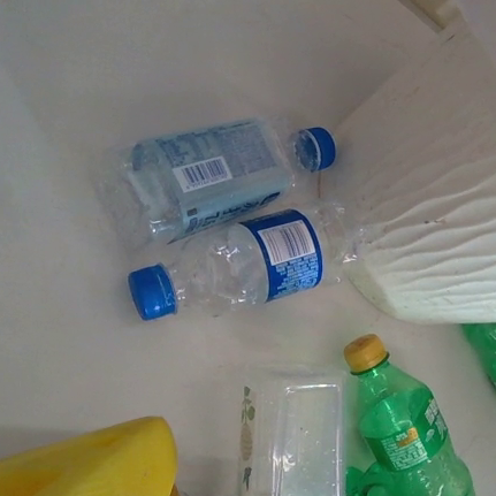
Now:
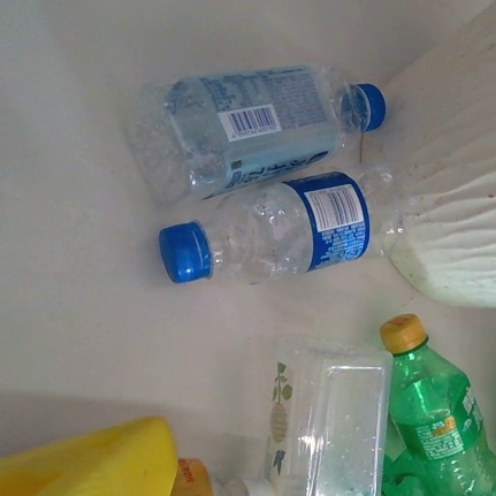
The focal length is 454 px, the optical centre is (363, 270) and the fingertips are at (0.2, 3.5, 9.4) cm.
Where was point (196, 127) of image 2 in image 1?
[153, 183]
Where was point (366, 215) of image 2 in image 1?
[317, 247]
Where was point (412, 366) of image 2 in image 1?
[378, 383]
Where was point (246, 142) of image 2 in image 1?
[200, 191]
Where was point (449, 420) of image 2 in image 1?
[411, 431]
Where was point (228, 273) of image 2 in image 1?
[194, 308]
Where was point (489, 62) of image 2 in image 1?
[415, 104]
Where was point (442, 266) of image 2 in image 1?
[398, 287]
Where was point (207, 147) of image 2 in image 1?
[164, 199]
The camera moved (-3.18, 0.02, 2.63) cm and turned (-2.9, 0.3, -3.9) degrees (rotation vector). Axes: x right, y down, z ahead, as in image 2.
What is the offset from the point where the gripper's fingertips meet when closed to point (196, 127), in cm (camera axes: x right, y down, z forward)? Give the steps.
In image 1: (153, 183)
Lens distortion: small
With the camera's turn undone = (153, 183) rotated by (2.9, -0.3, 3.9) degrees = (155, 144)
Parallax in x = 155 − 196 = -41 px
Pixels from centre = 155 − 363 = -208 px
Depth = (focal length × move right − pixels from centre × move ahead) ÷ parallax = (454 × (-3.18) − (-208) × 2.63) ÷ (-41) = (-1443.72 − (-547.04)) ÷ (-41) = -896.68 ÷ (-41) = 21.9 cm
Right of the camera = (x − centre x) × depth ÷ focal length = (196 − 363) × 21.9 ÷ 454 = -8.1 cm
Down from the camera = (y − centre y) × depth ÷ focal length = (127 − 270) × 21.9 ÷ 454 = -6.9 cm
Offset = (right, down, depth) − fingertips = (-8.1, -6.9, 21.9) − (0.2, 3.5, 9.4) = (-8.3, -10.4, 12.5) cm
Would closing now pinch that exact spot? no
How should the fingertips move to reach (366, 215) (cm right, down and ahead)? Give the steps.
In image 1: (317, 247)
Lens distortion: small
With the camera's turn undone = (317, 247) rotated by (2.9, -0.3, 3.9) degrees = (317, 221)
Parallax in x = 317 − 366 = -49 px
Pixels from centre = 317 − 363 = -46 px
Depth = (focal length × move right − pixels from centre × move ahead) ÷ parallax = (454 × (-3.18) − (-46) × 2.63) ÷ (-49) = (-1443.72 − (-120.98)) ÷ (-49) = -1322.74 ÷ (-49) = 27.0 cm
Right of the camera = (x − centre x) × depth ÷ focal length = (366 − 363) × 27.0 ÷ 454 = 0.2 cm
Down from the camera = (y − centre y) × depth ÷ focal length = (215 − 270) × 27.0 ÷ 454 = -3.3 cm
Offset = (right, down, depth) − fingertips = (0.2, -3.3, 27.0) − (0.2, 3.5, 9.4) = (0.0, -6.8, 17.6) cm
Would closing now pinch that exact spot? no
